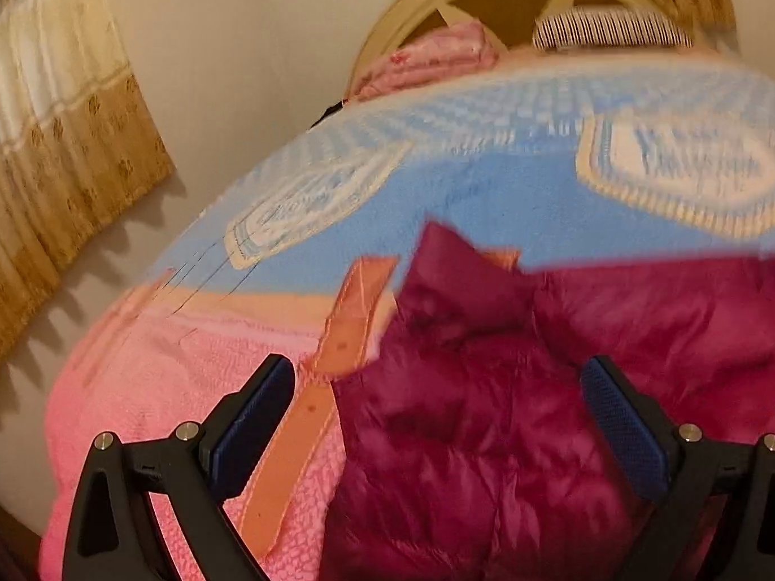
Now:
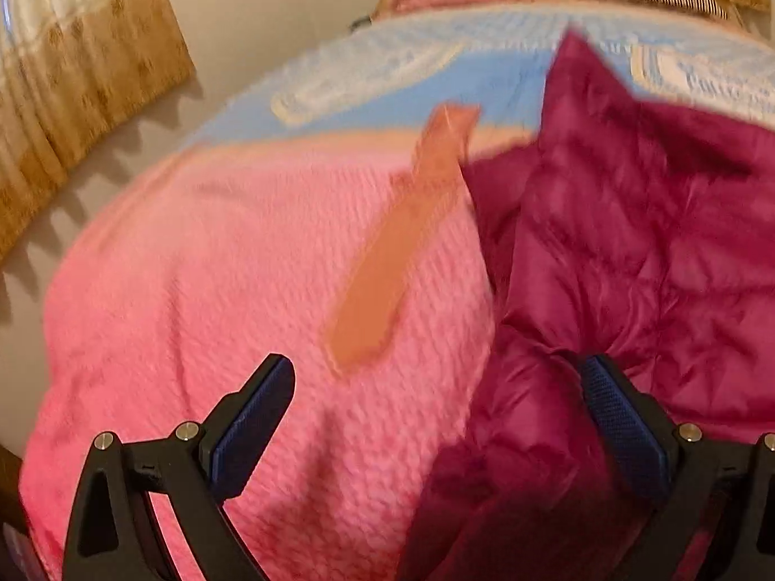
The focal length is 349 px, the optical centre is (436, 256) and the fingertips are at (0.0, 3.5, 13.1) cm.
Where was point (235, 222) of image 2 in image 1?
[180, 388]
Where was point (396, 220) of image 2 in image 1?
[295, 416]
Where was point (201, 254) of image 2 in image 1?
[156, 416]
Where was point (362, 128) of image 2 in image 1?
[287, 289]
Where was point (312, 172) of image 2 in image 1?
[239, 342]
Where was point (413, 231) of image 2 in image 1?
[309, 431]
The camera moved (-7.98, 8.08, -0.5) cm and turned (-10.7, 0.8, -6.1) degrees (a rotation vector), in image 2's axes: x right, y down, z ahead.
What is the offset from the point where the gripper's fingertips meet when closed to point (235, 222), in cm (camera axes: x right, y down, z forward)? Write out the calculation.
In image 1: (180, 388)
Lens distortion: too large to triangulate
Depth by eye ~ 25.5 cm
Right of the camera ~ -16.7 cm
Down from the camera ~ -2.8 cm
Offset = (right, down, depth) - fingertips = (-16.7, -2.8, 25.5) - (0.0, 3.5, 13.1) = (-16.7, -6.3, 12.4) cm
Is that point where the fingertips would close? no
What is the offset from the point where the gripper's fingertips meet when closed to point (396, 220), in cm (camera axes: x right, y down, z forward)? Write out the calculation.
In image 1: (295, 416)
Lens distortion: too large to triangulate
Depth by eye ~ 21.6 cm
Right of the camera = (x - centre x) * depth / focal length = (396 - 436) * 21.6 / 349 = -2.5 cm
Down from the camera = (y - centre y) * depth / focal length = (220 - 256) * 21.6 / 349 = -2.2 cm
Offset = (right, down, depth) - fingertips = (-2.5, -2.2, 21.6) - (0.0, 3.5, 13.1) = (-2.5, -5.7, 8.5) cm
Is that point where the fingertips would close? no
